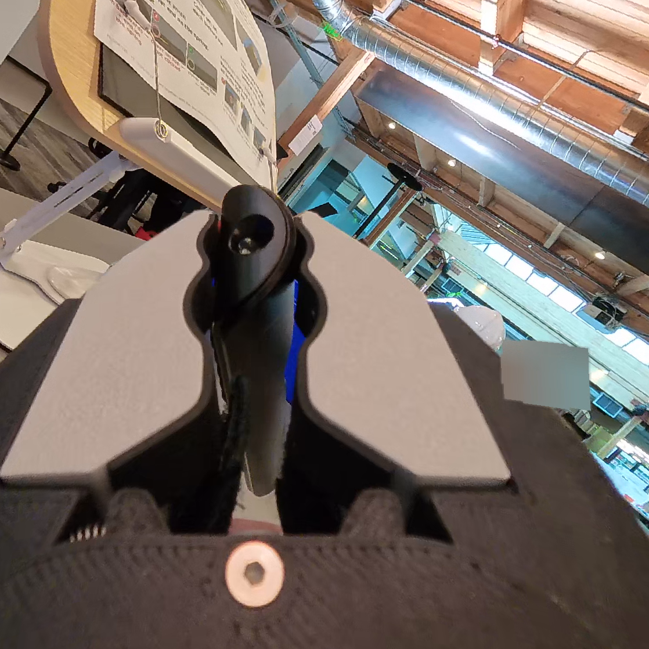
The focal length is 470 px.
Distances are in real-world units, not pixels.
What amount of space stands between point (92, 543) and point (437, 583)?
37mm

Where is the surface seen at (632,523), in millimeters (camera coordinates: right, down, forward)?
(36, 23, 68)

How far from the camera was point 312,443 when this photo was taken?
2.97 inches

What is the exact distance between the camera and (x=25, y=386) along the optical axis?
0.231 feet

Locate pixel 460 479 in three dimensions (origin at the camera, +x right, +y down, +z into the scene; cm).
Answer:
(1.7, 2.0, 6.9)

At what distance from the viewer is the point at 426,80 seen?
409.4cm

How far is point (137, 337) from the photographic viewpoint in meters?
0.080

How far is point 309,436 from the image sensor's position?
7.5 cm

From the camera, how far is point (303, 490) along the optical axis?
11.0 cm

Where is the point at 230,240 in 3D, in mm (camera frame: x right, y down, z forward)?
(-24, -21, 112)

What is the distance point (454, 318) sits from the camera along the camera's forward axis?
0.306ft

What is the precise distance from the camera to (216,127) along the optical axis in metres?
0.374

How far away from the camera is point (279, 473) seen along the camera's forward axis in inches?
5.46
